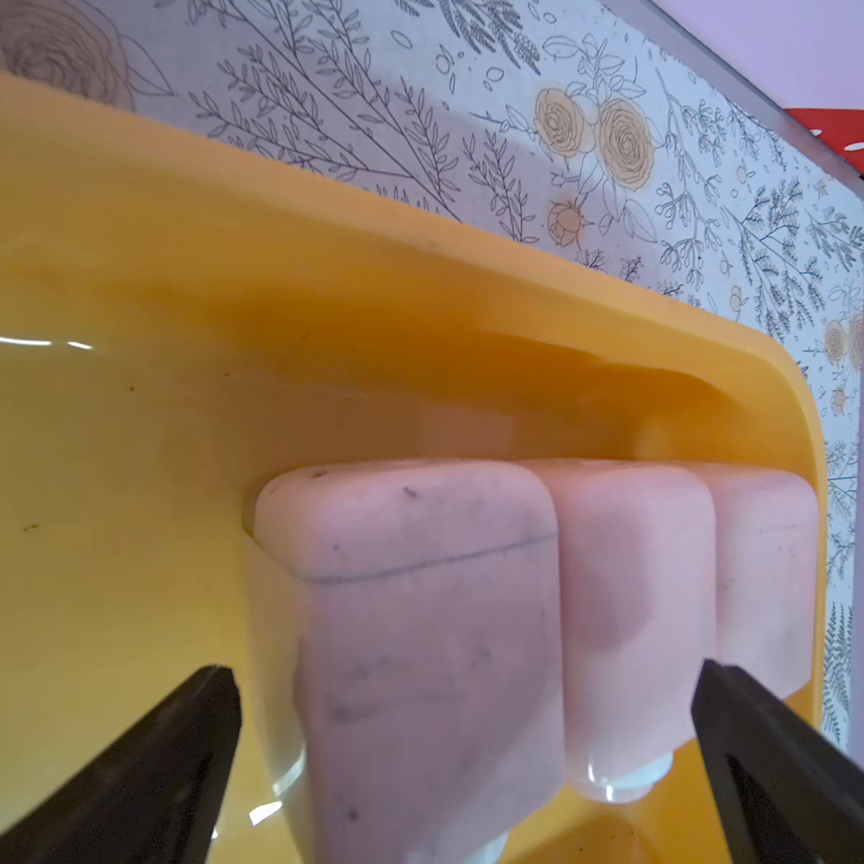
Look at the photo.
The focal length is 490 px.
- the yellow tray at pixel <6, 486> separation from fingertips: 11.7 cm
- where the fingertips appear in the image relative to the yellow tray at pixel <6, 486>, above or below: below
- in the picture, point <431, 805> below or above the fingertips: below
